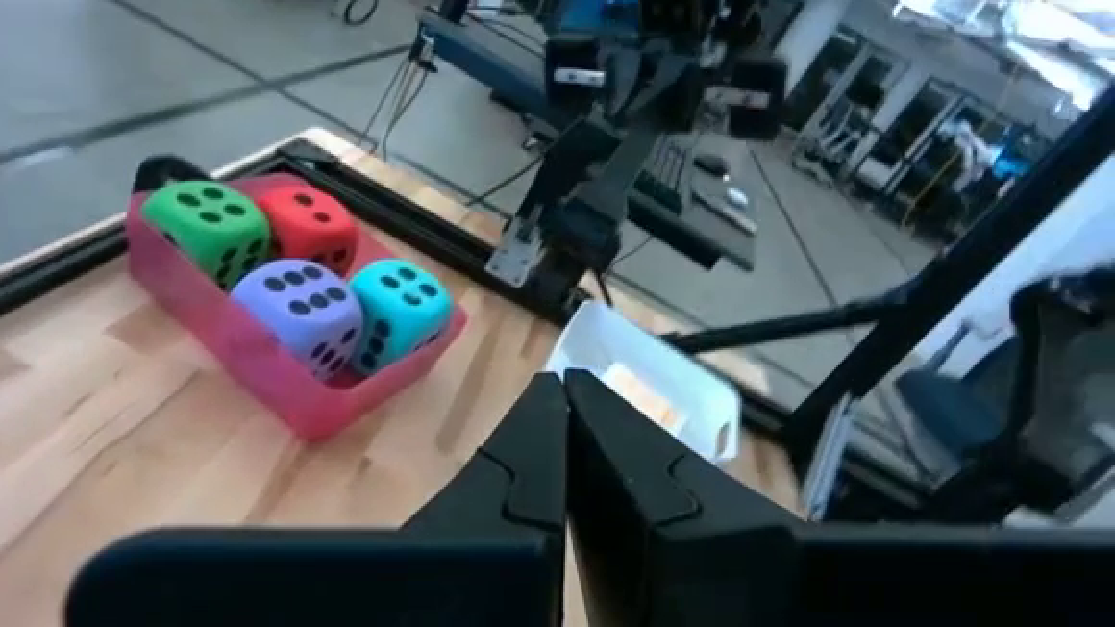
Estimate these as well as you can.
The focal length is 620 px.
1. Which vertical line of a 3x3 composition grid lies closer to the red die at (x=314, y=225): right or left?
left
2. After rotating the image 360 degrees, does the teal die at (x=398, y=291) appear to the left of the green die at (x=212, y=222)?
no
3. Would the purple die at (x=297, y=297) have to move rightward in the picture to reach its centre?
yes
